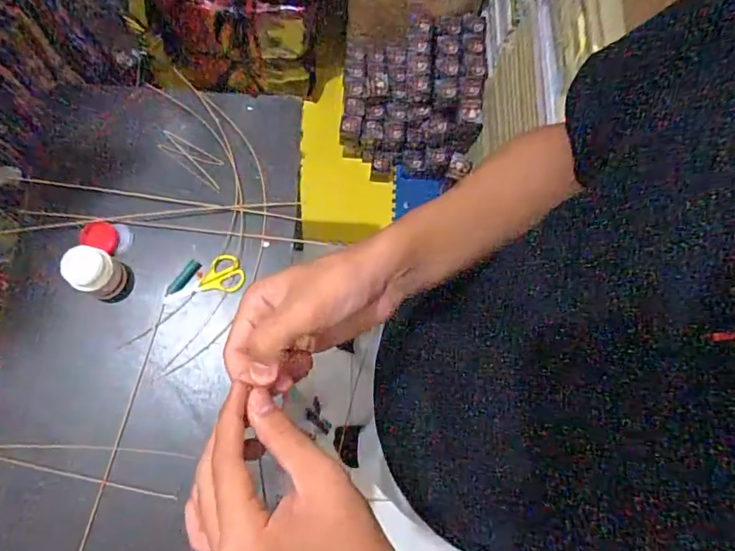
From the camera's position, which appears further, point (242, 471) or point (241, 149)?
point (241, 149)

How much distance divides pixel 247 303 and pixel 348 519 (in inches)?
5.85

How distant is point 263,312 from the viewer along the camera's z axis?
0.323m

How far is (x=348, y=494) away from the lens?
277 mm

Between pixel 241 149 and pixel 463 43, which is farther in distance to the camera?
pixel 463 43

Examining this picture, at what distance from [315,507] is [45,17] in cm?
106.2

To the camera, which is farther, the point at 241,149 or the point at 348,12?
the point at 348,12

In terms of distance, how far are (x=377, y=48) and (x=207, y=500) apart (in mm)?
1430

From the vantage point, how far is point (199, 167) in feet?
2.412

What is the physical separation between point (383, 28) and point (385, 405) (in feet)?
3.987

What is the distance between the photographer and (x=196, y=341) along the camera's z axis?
67.2 cm

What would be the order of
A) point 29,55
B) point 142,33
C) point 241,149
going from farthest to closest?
point 142,33 → point 29,55 → point 241,149

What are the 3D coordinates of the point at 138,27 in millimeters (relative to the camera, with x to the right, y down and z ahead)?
(-623, -674, 1296)

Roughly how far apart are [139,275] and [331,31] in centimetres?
100.4

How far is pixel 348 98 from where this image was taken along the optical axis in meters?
1.465

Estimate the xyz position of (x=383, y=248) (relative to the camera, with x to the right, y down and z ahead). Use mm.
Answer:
(10, -19, 343)

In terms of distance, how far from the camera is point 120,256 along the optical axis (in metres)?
0.692

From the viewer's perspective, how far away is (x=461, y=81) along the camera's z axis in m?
1.368

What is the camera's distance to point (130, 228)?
69.0 cm

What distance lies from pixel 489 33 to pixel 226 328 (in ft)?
3.770

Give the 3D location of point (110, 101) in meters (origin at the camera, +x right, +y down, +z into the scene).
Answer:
(-0.405, -0.274, 0.746)

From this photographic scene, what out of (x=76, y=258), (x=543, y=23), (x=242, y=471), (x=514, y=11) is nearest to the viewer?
(x=242, y=471)

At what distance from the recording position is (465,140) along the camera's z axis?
4.648 feet
